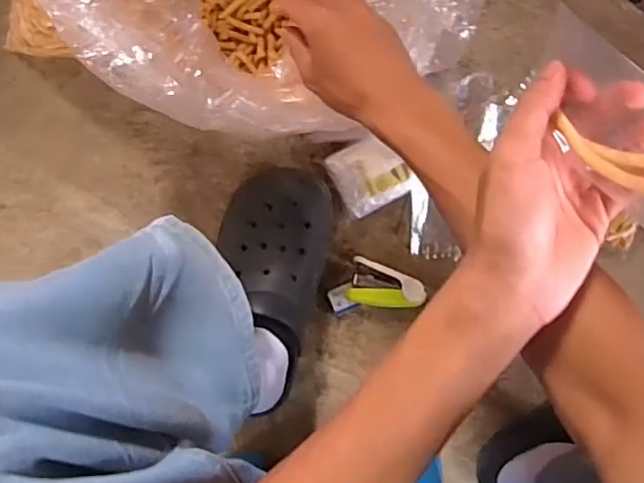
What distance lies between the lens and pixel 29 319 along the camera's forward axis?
300mm

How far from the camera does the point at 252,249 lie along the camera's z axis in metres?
0.62

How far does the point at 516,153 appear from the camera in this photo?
0.28 meters

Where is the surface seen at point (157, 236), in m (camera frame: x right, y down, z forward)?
(-0.130, -0.003, 0.474)

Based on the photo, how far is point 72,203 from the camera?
669 mm

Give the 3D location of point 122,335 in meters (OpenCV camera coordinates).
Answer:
(-0.125, 0.062, 0.372)

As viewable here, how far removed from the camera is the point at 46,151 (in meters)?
0.66

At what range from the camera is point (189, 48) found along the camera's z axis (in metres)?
0.43

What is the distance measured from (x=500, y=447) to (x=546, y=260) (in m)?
0.49

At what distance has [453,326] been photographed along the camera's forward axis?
0.30m

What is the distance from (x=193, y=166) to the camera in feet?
2.17

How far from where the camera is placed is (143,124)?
65.6cm

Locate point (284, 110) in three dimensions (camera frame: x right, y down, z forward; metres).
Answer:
(-0.029, -0.101, 0.465)

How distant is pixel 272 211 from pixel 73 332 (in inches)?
12.26
